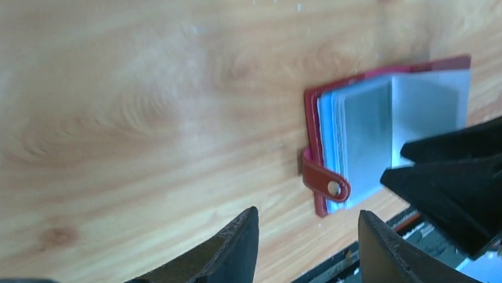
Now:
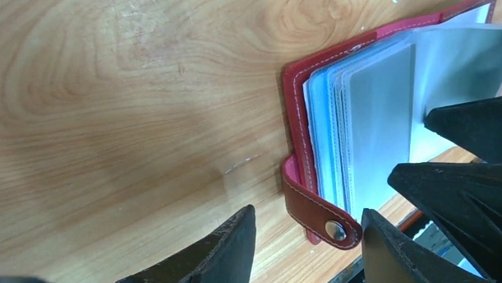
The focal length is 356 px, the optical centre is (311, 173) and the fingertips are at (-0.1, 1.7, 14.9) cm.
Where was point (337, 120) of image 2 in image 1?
[337, 125]
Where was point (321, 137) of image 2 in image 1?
[327, 136]
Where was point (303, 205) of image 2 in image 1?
[315, 176]
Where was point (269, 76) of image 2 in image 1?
[296, 95]
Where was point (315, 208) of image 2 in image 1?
[322, 175]
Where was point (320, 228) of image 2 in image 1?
[324, 188]
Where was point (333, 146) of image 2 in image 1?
[334, 141]
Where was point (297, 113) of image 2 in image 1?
[312, 119]
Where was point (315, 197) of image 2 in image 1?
[321, 168]
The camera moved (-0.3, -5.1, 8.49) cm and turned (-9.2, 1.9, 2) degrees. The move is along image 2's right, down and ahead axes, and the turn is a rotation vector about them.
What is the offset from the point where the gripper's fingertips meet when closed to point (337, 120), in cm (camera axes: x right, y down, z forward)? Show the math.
Match in image 1: (337, 125)
Lens distortion: small
Corrected for the turn = (337, 125) rotated by (9.2, -1.9, -2) degrees = (323, 64)
Disparity in y = 64 - 120 = -56 px
Pixels from centre = 64 - 173 = -109 px
Depth = (focal length · move down - pixels from centre · move ahead) / disparity = (356 · (-5.1) - (-109) · 8.49) / (-56) = (-1815.6 - (-925.41)) / (-56) = -890.19 / (-56) = 15.9 cm
Right of the camera = (x - centre x) · depth / focal length = (337 - 311) · 15.9 / 356 = 1.2 cm
Down from the camera = (y - centre y) · depth / focal length = (120 - 173) · 15.9 / 356 = -2.4 cm
Offset = (right, down, depth) - fingertips = (1.2, -2.4, 15.9) - (-0.1, 1.7, 14.9) = (1.3, -4.1, 1.0) cm
Would closing now pinch that exact spot? no
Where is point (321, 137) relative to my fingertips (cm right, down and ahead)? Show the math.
Match in image 1: (327, 136)
Lens distortion: small
Corrected for the turn = (327, 136) rotated by (9.2, -1.9, -2) degrees = (313, 76)
Disparity in y = 76 - 137 = -61 px
Pixels from centre = 76 - 173 = -97 px
Depth = (focal length · move down - pixels from centre · move ahead) / disparity = (356 · (-5.1) - (-97) · 8.49) / (-61) = (-1815.6 - (-823.53)) / (-61) = -992.07 / (-61) = 16.3 cm
Right of the camera = (x - centre x) · depth / focal length = (321 - 311) · 16.3 / 356 = 0.5 cm
Down from the camera = (y - centre y) · depth / focal length = (137 - 173) · 16.3 / 356 = -1.6 cm
Offset = (right, down, depth) - fingertips = (0.5, -1.6, 16.3) - (-0.1, 1.7, 14.9) = (0.6, -3.3, 1.4) cm
Would closing now pinch that exact spot? no
